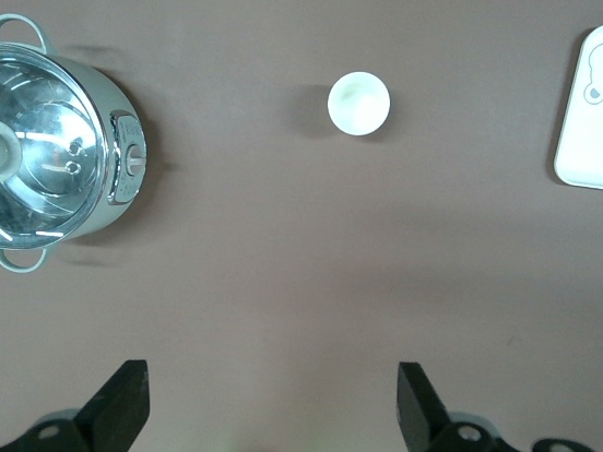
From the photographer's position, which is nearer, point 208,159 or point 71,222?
point 71,222

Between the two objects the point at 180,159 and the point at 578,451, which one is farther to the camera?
the point at 180,159

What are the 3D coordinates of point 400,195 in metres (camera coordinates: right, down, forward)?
(0.146, -0.044, 0.629)

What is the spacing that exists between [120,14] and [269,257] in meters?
0.407

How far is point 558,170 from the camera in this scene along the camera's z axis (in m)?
0.608

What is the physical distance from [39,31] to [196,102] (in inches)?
7.95

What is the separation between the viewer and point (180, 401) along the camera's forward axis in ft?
2.277

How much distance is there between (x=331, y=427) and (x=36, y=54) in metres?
0.671

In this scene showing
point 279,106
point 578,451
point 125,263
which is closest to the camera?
point 578,451

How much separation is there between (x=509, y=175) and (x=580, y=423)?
16.90 inches

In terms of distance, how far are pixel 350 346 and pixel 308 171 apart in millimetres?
283

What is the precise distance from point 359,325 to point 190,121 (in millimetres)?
403

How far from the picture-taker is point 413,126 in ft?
2.006

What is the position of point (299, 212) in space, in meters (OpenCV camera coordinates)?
(-0.003, -0.020, 0.636)

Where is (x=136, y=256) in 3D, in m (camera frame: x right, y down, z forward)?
(-0.256, 0.047, 0.652)

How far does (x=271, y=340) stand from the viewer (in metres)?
0.672

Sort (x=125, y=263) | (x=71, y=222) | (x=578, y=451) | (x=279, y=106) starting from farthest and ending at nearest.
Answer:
(x=125, y=263)
(x=279, y=106)
(x=71, y=222)
(x=578, y=451)

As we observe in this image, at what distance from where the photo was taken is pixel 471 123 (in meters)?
0.609

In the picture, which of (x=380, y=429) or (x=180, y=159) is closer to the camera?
(x=180, y=159)

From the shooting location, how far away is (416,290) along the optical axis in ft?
2.145

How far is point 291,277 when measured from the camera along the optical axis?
2.145 feet

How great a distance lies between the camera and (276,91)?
1.989 ft

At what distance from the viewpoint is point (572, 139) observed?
60.2 centimetres
